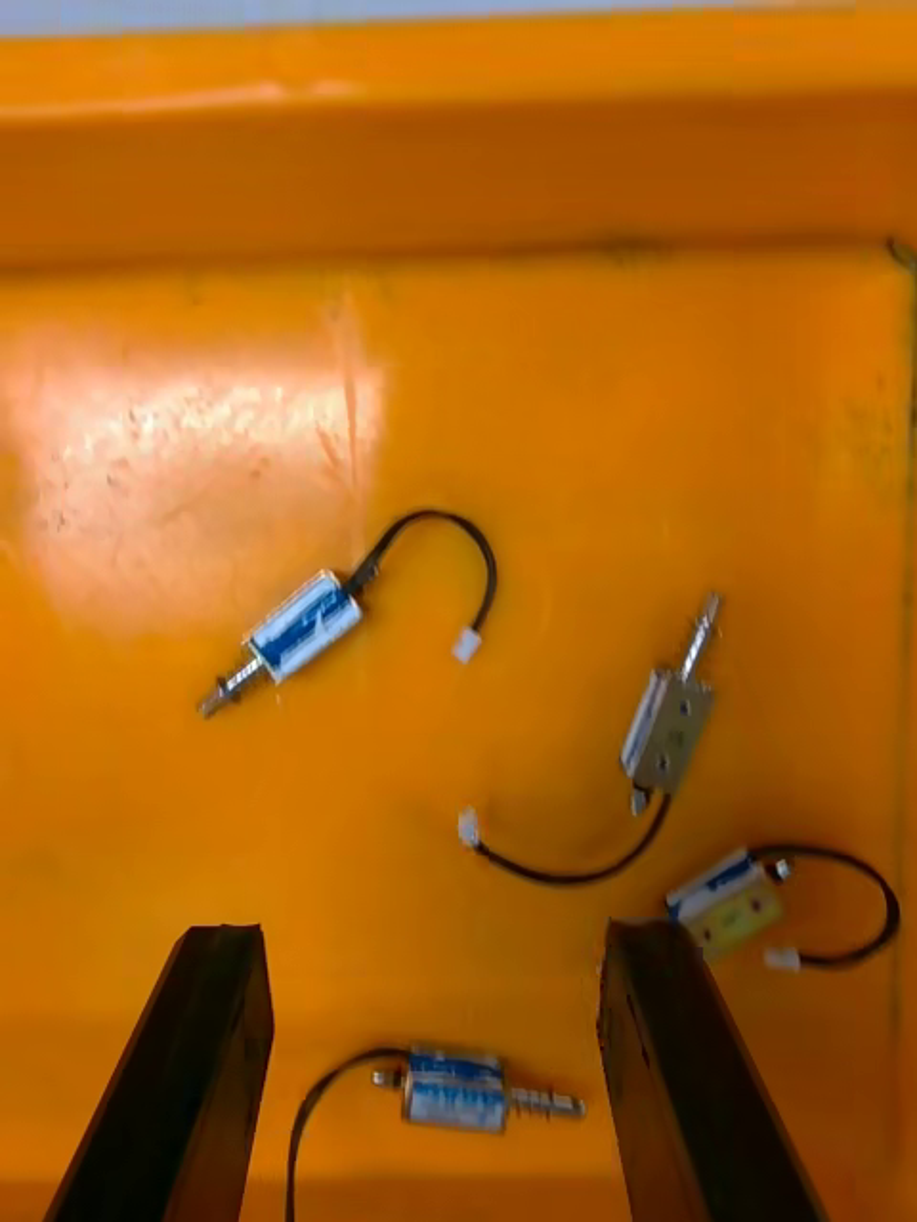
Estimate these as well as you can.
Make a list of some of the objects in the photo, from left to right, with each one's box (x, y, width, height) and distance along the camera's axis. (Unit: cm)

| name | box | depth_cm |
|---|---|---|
| small metal solenoid | [199, 508, 298, 210] | 19.6 |
| small metal solenoid | [373, 1048, 213, 86] | 20.6 |
| small metal solenoid | [621, 592, 101, 223] | 19.3 |

